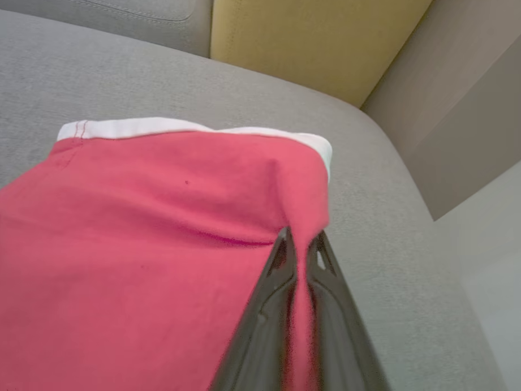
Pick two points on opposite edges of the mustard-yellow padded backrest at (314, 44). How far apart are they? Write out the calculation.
True span ~ 30.1 cm
Edges: (211, 44), (402, 44)
Span in the image = 402 - 211 = 191 px
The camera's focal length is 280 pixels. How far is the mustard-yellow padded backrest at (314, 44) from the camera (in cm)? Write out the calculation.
Depth = focal length * true span / span in the image = 280 * 30.1 / 191 = 44.1 cm
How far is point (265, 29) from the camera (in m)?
0.411
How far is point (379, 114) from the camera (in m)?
0.495
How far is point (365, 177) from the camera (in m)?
0.352
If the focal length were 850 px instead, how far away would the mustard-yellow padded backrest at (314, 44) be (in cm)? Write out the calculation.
Depth = focal length * true span / span in the image = 850 * 30.1 / 191 = 134.0 cm
